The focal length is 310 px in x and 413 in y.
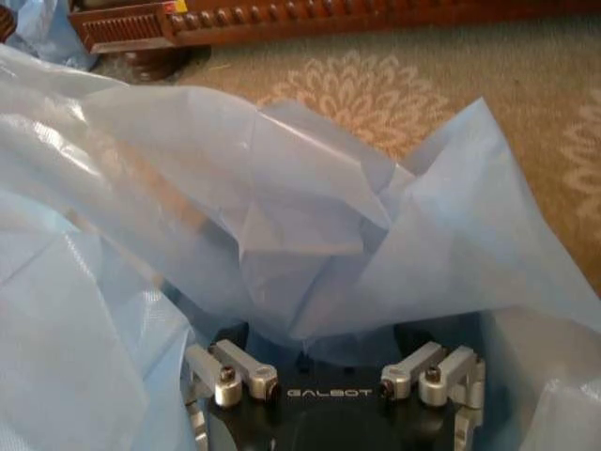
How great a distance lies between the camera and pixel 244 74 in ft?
2.522

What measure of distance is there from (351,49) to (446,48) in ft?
0.694

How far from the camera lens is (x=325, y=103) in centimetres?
66.3

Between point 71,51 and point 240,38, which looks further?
point 71,51

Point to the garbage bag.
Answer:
(282,263)

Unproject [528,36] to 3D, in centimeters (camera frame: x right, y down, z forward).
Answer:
(48.0, -31.3, 64.7)

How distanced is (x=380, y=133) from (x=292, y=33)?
0.843 feet

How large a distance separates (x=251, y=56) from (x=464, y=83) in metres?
0.511

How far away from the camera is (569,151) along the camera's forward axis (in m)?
0.505

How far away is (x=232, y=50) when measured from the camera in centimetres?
82.7

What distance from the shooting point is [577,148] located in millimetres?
505

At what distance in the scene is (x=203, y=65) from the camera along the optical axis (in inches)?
32.54

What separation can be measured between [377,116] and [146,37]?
0.562 meters

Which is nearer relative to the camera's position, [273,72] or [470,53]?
[470,53]

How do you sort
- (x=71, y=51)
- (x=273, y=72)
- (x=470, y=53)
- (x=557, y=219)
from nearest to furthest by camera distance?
(x=557, y=219)
(x=470, y=53)
(x=273, y=72)
(x=71, y=51)

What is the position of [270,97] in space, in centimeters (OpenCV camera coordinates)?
(-7.6, -23.5, 71.0)

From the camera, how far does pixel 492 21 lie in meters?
0.568

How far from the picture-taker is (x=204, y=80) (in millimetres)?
794
